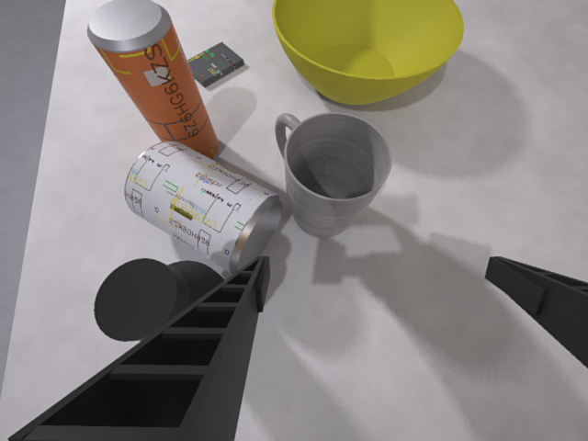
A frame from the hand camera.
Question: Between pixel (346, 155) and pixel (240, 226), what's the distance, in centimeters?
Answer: 11.5

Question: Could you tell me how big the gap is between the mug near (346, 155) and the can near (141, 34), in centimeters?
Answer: 6.7

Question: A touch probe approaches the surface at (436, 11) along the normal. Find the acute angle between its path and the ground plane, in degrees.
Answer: 22

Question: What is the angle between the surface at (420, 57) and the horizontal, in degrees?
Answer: 53

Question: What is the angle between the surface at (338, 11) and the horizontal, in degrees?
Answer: 54

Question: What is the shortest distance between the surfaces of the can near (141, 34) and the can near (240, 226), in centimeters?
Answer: 0.5

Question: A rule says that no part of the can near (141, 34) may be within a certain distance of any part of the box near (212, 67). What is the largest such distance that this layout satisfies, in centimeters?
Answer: 7.0

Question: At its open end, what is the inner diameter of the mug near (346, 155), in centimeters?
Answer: 7.0

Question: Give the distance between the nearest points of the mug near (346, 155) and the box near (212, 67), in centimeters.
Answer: 15.2

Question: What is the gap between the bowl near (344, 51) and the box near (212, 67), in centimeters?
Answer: 6.4

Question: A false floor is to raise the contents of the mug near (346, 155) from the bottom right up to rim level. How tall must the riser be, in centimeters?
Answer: 9.2

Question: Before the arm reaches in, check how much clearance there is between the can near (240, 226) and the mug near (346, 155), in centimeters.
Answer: 0.6

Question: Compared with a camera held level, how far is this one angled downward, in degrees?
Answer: 67

